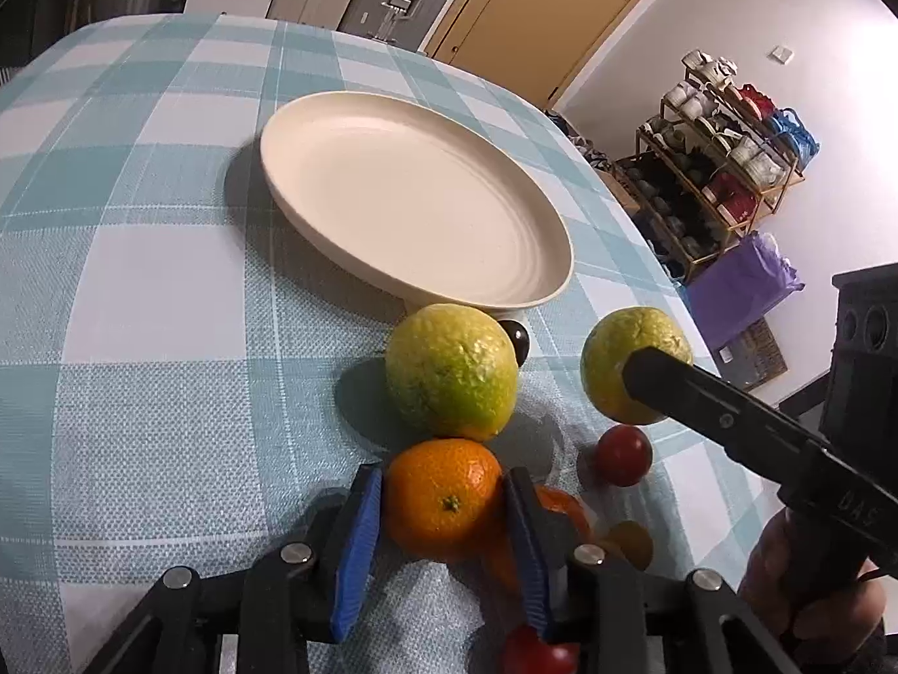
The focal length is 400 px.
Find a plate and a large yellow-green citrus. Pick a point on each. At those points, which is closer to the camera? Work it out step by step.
Plate: at (404, 196), depth ≈ 22.1 cm
Large yellow-green citrus: at (451, 371), depth ≈ 12.2 cm
Depths: 12.2 < 22.1
Closer: large yellow-green citrus
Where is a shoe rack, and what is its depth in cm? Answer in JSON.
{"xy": [728, 110], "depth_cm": 112.1}
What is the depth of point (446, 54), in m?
1.72
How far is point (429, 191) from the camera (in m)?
0.23
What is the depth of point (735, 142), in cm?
106.0
